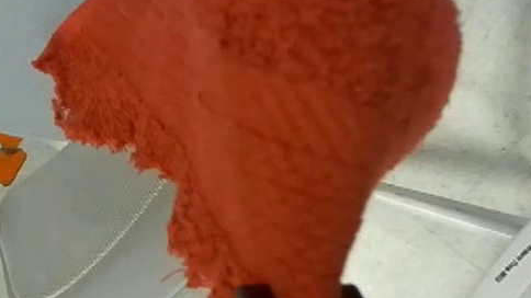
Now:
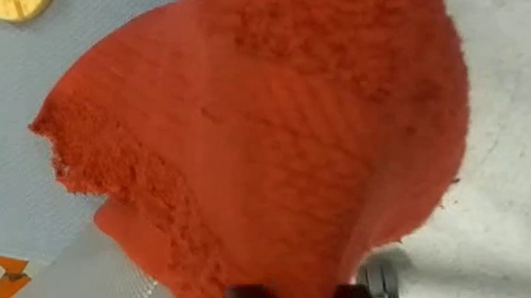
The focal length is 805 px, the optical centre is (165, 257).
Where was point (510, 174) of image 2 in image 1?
[474, 56]
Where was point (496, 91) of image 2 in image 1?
out of view
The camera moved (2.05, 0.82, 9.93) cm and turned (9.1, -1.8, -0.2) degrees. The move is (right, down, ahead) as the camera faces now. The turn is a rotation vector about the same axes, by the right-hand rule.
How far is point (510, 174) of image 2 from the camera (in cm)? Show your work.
In image 1: (474, 56)
Lens distortion: small
Without the rotation = (474, 56) rotated by (-9.1, 1.8, 0.2) degrees = (495, 187)
Shift in x = 495 − 510 = -15 px
Pixels from centre = 495 − 165 = 330 px
Depth = (focal length × move right − pixels from centre × move ahead) / shift = (805 × 2.05 − 330 × 9.93) / (-15) = (1650.25 − 3276.9) / (-15) = -1626.65 / (-15) = 108.4 cm
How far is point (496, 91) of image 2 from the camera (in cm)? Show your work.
In image 1: out of view, so can't triangulate
Depth ≈ 106.7 cm
